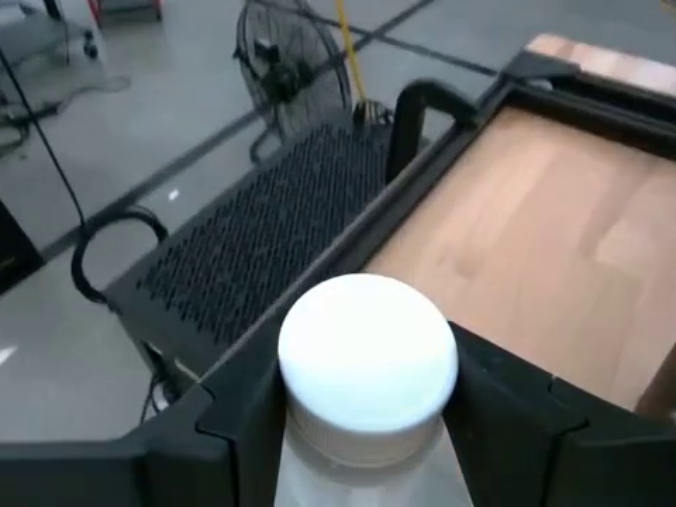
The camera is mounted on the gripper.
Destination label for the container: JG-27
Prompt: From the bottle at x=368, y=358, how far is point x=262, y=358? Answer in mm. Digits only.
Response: 21

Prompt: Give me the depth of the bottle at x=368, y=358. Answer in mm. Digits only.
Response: 91

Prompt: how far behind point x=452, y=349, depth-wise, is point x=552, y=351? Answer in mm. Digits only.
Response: 184

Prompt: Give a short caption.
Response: Gripper holding a white-capped bottle

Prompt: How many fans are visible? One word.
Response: One

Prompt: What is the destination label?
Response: JG-27

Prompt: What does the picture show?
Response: A black gripper holds a white-capped container beside a wooden surface with a black frame, with a fan on the floor in the background.

